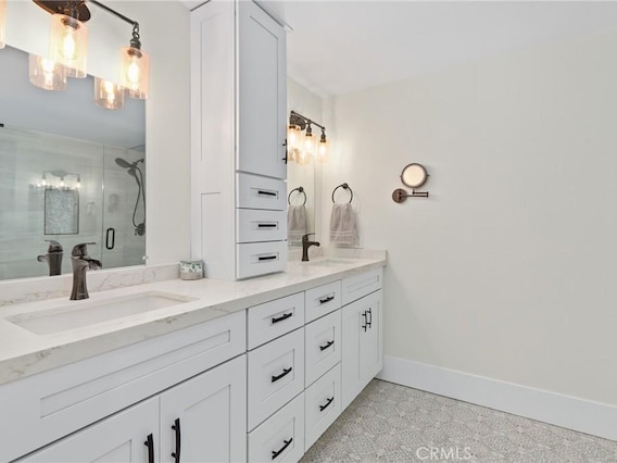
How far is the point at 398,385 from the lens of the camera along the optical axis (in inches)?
98.8

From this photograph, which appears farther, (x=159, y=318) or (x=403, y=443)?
(x=403, y=443)

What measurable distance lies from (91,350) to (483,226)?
2.27 metres

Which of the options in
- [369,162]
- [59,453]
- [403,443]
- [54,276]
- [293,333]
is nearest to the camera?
[59,453]

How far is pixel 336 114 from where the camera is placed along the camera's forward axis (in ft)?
9.35

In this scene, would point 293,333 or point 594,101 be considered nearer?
point 293,333

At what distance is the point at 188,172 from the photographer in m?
1.74

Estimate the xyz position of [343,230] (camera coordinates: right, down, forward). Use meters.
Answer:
(0.29, 0.00, 2.69)

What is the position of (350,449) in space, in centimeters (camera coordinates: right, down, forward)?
(22, 116, 176)

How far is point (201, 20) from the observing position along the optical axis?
1706 mm

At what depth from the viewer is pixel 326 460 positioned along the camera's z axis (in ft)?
5.51

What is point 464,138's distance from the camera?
231cm

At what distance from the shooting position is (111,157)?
4.66ft

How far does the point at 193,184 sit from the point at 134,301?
669 millimetres

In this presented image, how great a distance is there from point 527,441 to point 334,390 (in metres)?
1.13

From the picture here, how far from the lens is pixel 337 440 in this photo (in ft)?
6.02

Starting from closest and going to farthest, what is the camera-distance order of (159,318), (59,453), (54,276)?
1. (59,453)
2. (159,318)
3. (54,276)

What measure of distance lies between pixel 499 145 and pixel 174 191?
2050 mm

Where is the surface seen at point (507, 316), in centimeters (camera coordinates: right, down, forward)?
(132, 57, 218)

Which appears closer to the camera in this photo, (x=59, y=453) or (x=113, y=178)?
(x=59, y=453)

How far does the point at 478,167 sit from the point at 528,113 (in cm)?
43

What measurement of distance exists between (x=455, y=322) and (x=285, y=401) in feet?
4.80

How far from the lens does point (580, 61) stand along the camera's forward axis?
77.4 inches
